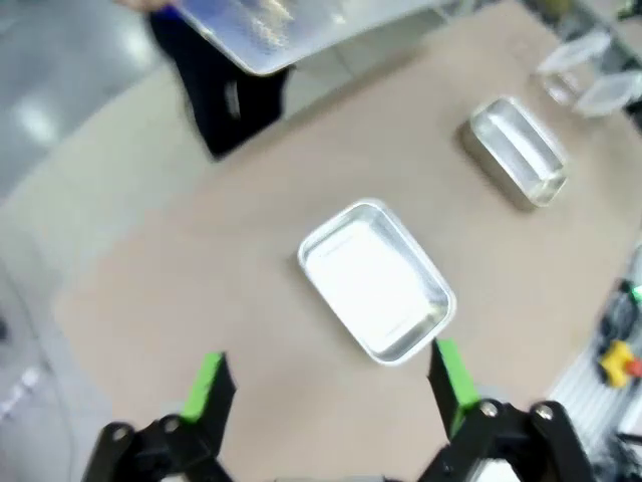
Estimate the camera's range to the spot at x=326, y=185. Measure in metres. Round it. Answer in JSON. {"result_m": 0.51}
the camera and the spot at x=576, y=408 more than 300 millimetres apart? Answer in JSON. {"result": true}
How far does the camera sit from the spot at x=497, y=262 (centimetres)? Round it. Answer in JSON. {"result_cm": 52}
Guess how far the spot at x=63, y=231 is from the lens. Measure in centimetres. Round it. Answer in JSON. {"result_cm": 130}
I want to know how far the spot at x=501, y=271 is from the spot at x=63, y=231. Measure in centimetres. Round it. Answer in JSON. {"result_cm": 160}
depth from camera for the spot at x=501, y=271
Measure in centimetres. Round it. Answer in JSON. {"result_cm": 52}
